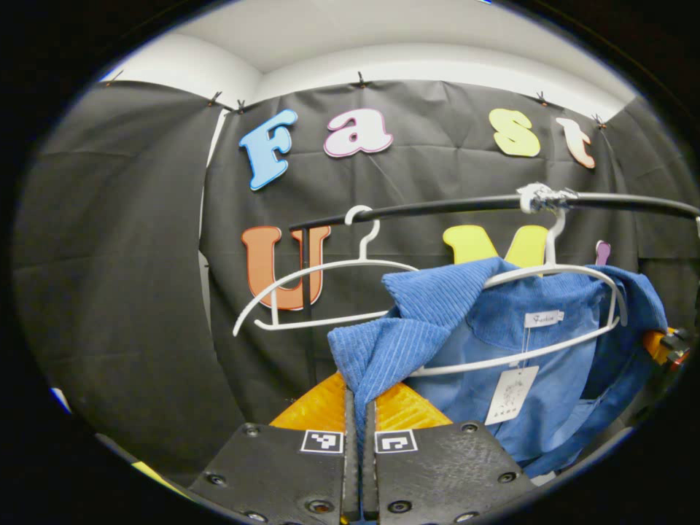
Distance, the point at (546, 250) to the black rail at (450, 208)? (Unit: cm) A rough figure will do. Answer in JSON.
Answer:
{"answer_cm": 11}
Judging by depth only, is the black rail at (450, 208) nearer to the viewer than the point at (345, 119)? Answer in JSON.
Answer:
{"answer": true}
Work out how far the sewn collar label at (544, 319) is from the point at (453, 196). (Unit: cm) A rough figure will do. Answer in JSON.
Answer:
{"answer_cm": 50}
